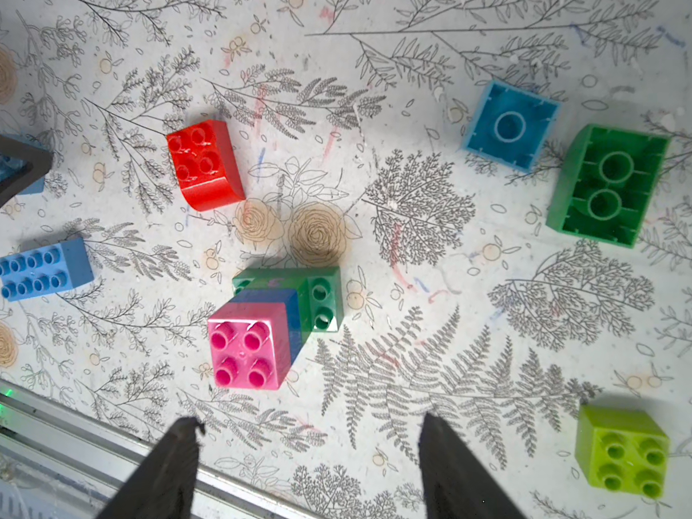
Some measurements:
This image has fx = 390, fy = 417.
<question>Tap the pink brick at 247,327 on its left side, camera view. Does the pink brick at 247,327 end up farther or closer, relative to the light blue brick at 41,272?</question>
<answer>farther</answer>
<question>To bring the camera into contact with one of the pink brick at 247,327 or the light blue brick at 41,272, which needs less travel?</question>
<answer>the pink brick</answer>
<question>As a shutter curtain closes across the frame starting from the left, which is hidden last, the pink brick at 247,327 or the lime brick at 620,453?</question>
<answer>the lime brick</answer>
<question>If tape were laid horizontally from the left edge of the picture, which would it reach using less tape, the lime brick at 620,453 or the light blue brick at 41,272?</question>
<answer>the light blue brick</answer>
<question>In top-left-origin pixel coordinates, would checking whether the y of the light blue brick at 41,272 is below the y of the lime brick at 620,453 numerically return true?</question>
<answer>yes</answer>
